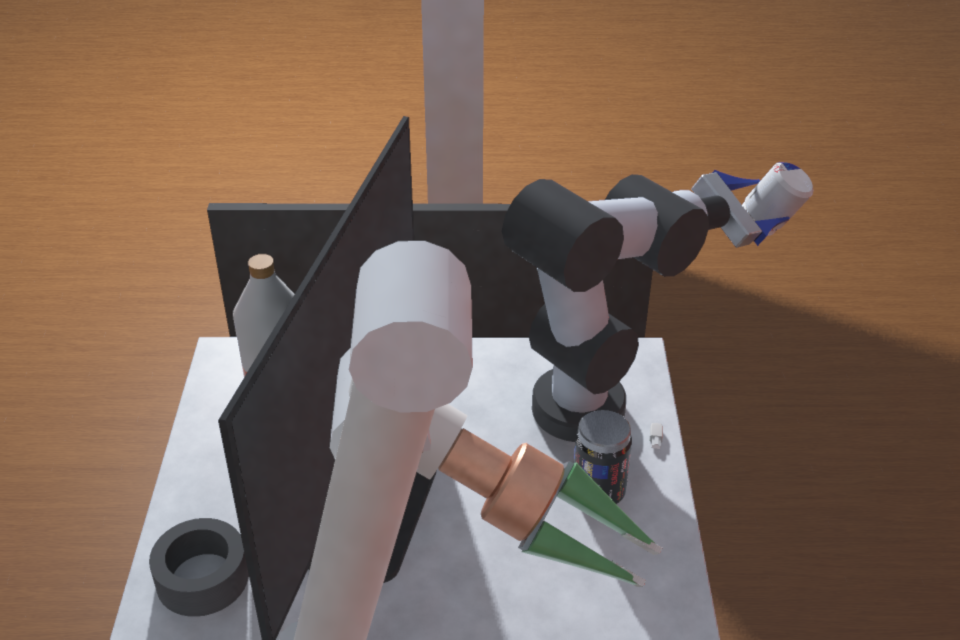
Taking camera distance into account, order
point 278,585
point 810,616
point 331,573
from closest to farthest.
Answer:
point 331,573 → point 278,585 → point 810,616

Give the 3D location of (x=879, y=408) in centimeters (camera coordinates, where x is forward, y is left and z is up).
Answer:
(273.5, -95.7, -21.2)

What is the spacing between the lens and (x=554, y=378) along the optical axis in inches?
62.57

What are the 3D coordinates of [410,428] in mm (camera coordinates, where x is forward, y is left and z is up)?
(886, 54, -84)

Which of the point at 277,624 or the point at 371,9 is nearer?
the point at 277,624

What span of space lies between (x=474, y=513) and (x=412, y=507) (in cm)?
8.2

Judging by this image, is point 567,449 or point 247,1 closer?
point 567,449

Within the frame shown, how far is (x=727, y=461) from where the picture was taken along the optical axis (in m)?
2.599

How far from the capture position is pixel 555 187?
1.399 m

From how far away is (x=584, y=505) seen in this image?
103.8cm

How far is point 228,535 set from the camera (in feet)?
4.608

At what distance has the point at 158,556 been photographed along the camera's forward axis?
1379 millimetres

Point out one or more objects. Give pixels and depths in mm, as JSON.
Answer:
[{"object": "plug", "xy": [656, 435], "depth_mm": 1588}, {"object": "jar", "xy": [779, 194], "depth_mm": 1680}]

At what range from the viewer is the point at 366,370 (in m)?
0.823

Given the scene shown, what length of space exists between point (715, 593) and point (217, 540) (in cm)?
123.7

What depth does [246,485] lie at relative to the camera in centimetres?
108.8

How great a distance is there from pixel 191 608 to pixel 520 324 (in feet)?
2.779

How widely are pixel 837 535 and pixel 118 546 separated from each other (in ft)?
5.002
